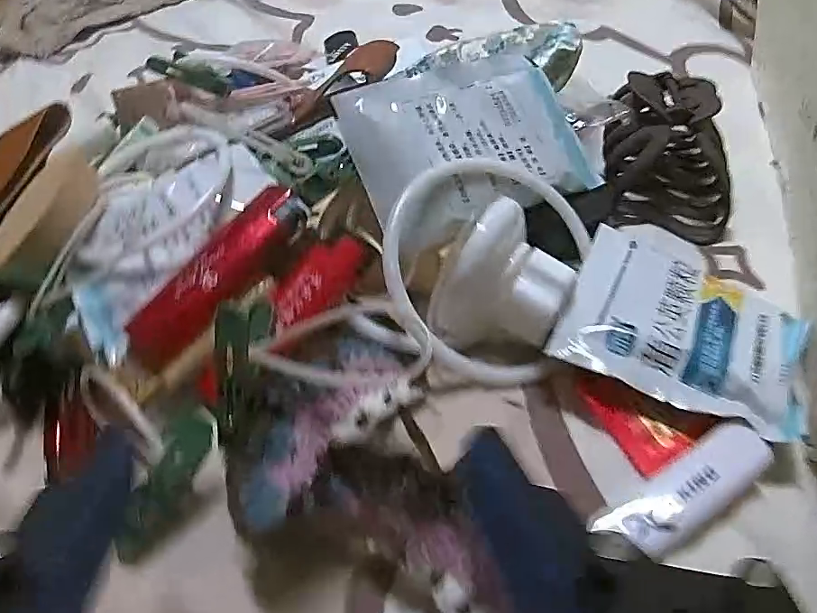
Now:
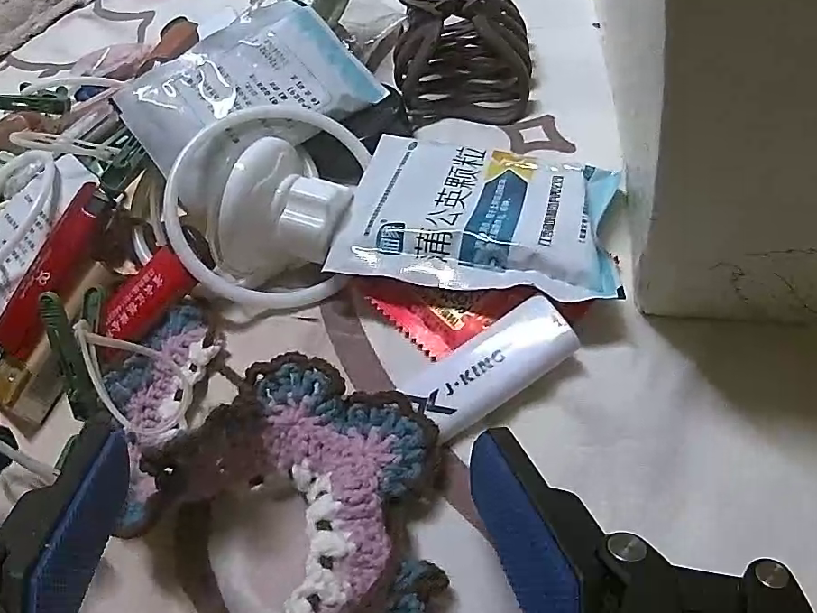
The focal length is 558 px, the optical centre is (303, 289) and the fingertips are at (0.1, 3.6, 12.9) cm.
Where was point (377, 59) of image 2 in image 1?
[589, 142]
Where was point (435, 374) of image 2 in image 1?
[645, 487]
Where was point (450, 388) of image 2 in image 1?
[672, 505]
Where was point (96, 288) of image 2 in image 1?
[265, 306]
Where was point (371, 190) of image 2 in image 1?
[597, 282]
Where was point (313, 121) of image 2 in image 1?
[540, 191]
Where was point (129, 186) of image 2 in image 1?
[321, 201]
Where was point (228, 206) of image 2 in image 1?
[468, 262]
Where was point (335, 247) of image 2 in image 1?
[559, 333]
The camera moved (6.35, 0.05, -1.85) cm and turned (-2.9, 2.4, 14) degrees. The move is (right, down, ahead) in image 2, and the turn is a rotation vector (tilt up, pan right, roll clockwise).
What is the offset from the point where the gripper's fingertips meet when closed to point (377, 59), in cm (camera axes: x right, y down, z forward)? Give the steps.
Same point in image 1: (589, 142)
Lens distortion: too large to triangulate
Depth by eye ~ 23.7 cm
Right of the camera ~ 3.4 cm
Down from the camera ~ -10.5 cm
From the fingertips = (right, down, depth) - fingertips = (3.4, -10.5, 23.7) - (0.1, 3.6, 12.9) = (3.3, -14.1, 10.8) cm
Between the fingers? no
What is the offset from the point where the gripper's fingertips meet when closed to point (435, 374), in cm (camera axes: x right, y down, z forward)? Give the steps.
Same point in image 1: (645, 487)
Lens distortion: too large to triangulate
Depth by eye ~ 14.9 cm
Right of the camera = (x - centre x) * depth / focal length = (435 - 303) * 14.9 / 558 = 3.5 cm
Down from the camera = (y - centre y) * depth / focal length = (374 - 289) * 14.9 / 558 = 2.3 cm
From the fingertips = (right, down, depth) - fingertips = (3.5, 2.3, 14.9) - (0.1, 3.6, 12.9) = (3.4, -1.3, 2.0) cm
Between the fingers? no
